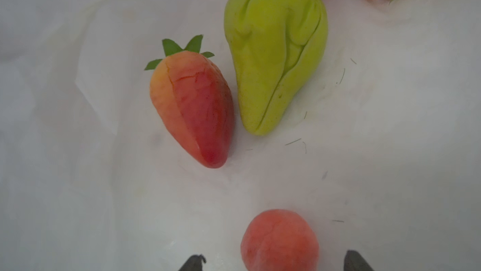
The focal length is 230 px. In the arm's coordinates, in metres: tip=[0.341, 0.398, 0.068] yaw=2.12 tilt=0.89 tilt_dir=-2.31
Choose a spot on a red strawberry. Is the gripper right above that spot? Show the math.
Red strawberry: at (195, 109)
Going straight down, the gripper lands at: (267, 258)
Error right in the image ≈ -0.036 m
Error up in the image ≈ 0.074 m
Image right, in the arm's axes = (cos(yaw), sin(yaw)) = (cos(2.12), sin(2.12)) = (-0.522, 0.853)
Image up, in the arm's axes = (-sin(yaw), cos(yaw)) = (-0.853, -0.522)
Move = error right × image right + error up × image up = -0.036 × (-0.522, 0.853) + 0.074 × (-0.853, -0.522) = (-0.044, -0.069) m
Target = tip + move = (0.341, 0.398) + (-0.044, -0.069) = (0.297, 0.329) m
Distance to move = √((-0.044)² + (-0.069)²) = 0.082 m
Lined up (within 0.02 m)? 0.082 ≥ 0.02, so no
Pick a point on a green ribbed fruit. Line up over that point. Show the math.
Green ribbed fruit: at (274, 52)
Going straight down, the gripper lands at: (267, 258)
Error right in the image ≈ 0.012 m
Error up in the image ≈ 0.100 m
Image right, in the arm's axes = (cos(yaw), sin(yaw)) = (cos(2.12), sin(2.12)) = (-0.522, 0.853)
Image up, in the arm's axes = (-sin(yaw), cos(yaw)) = (-0.853, -0.522)
Move = error right × image right + error up × image up = 0.012 × (-0.522, 0.853) + 0.100 × (-0.853, -0.522) = (-0.092, -0.042) m
Target = tip + move = (0.341, 0.398) + (-0.092, -0.042) = (0.249, 0.356) m
Distance to move = √((-0.092)² + (-0.042)²) = 0.101 m
Lined up already (within 0.02 m)? 0.101 ≥ 0.02, so no
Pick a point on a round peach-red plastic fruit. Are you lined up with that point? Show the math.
Round peach-red plastic fruit: at (280, 252)
Going straight down, the gripper lands at: (267, 258)
Error right in the image ≈ 0.006 m
Error up in the image ≈ 0.002 m
Image right, in the arm's axes = (cos(yaw), sin(yaw)) = (cos(2.12), sin(2.12)) = (-0.522, 0.853)
Image up, in the arm's axes = (-sin(yaw), cos(yaw)) = (-0.853, -0.522)
Move = error right × image right + error up × image up = 0.006 × (-0.522, 0.853) + 0.002 × (-0.853, -0.522) = (-0.005, 0.004) m
Target = tip + move = (0.341, 0.398) + (-0.005, 0.004) = (0.336, 0.402) m
Distance to move = √((-0.005)² + 0.004²) = 0.006 m
Lined up (within 0.02 m)? 0.006 < 0.02, so yes
